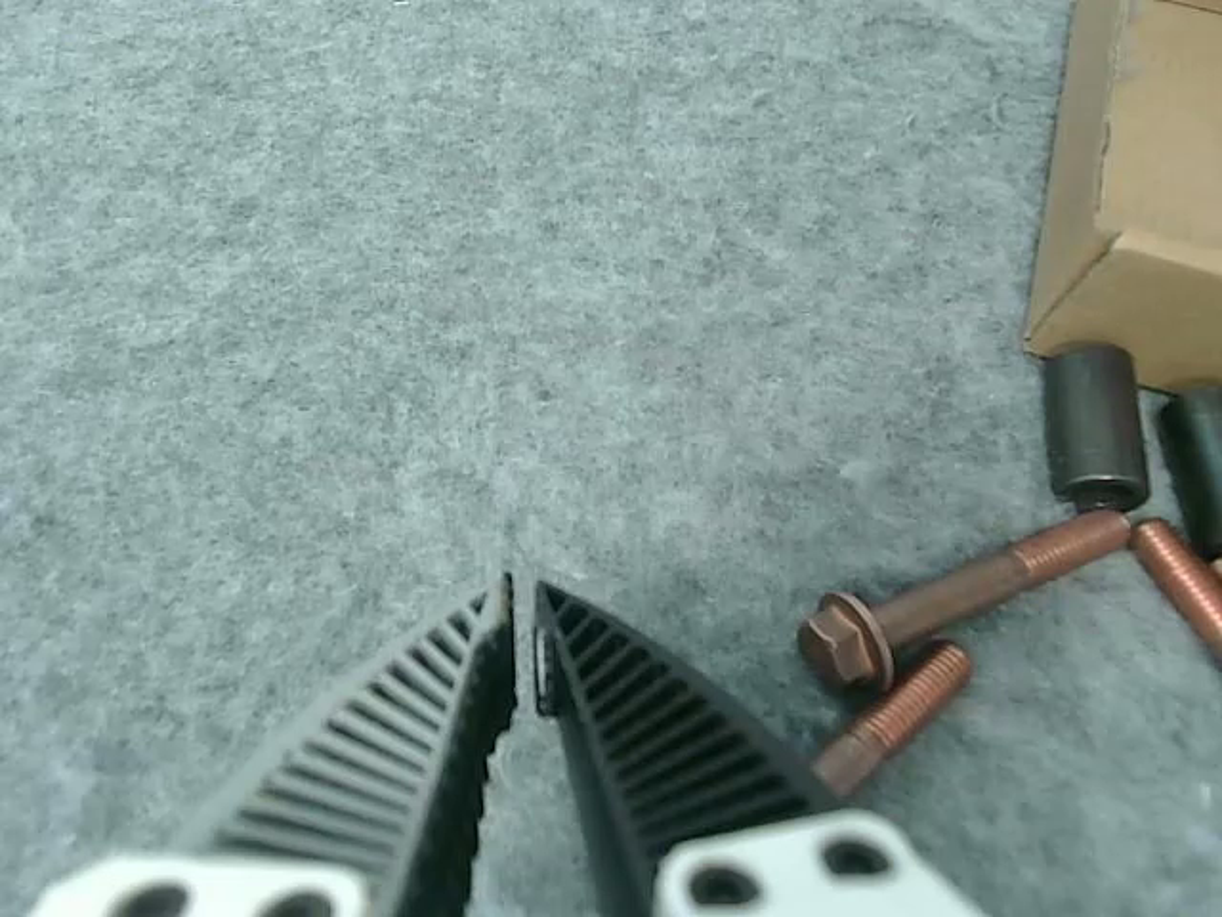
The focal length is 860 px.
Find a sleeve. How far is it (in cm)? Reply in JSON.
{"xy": [1093, 426], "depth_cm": 16.9}
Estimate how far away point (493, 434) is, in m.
0.184
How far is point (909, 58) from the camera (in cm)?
23.5
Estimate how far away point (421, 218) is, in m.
0.211
